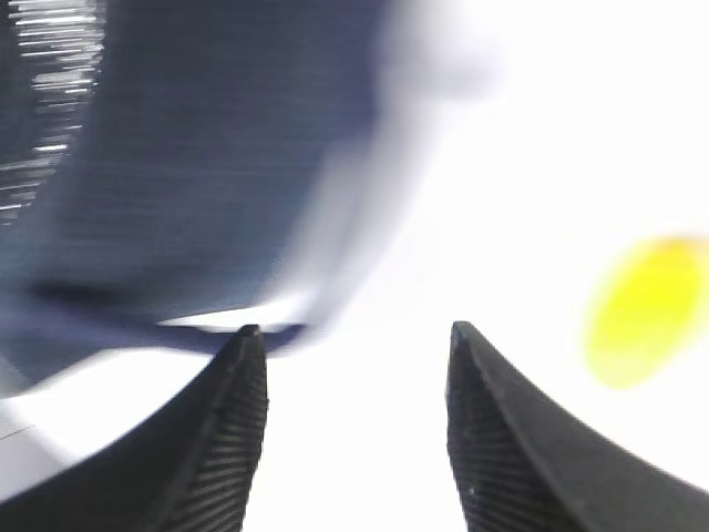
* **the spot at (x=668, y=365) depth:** 0.244 m
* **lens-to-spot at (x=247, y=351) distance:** 0.102 m
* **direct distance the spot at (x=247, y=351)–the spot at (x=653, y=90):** 0.219 m
